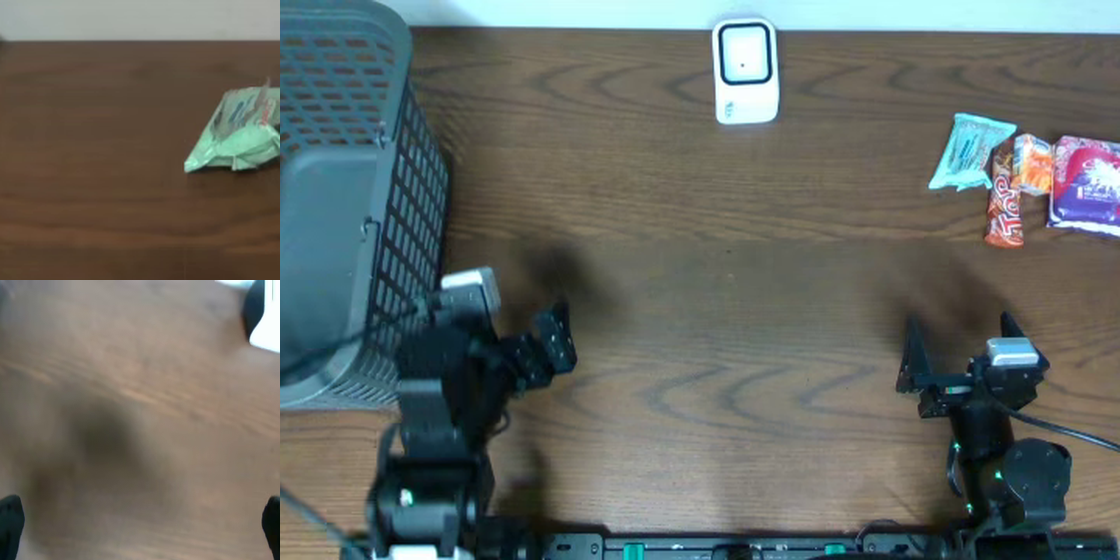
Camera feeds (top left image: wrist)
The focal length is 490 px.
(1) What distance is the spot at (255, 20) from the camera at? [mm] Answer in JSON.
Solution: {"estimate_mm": 598}
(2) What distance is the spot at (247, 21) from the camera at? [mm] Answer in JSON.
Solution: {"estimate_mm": 599}
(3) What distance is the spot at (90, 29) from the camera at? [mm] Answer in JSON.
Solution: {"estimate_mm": 602}
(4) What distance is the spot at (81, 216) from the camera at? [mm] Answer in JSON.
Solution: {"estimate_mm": 351}
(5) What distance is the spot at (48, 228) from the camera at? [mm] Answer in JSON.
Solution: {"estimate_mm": 340}
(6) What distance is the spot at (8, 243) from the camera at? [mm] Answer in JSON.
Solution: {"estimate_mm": 327}
